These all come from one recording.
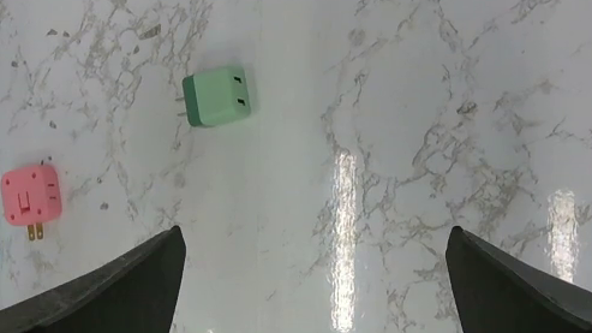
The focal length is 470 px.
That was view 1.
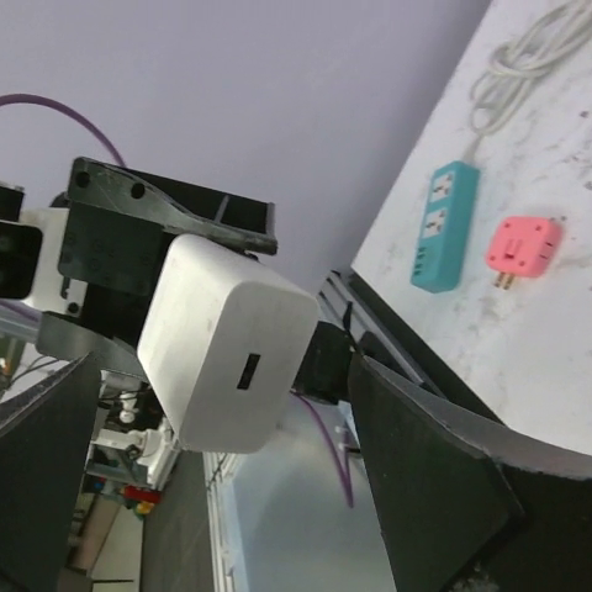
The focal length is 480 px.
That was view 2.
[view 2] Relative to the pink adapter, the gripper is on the left.
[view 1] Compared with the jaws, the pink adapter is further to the left in the image.
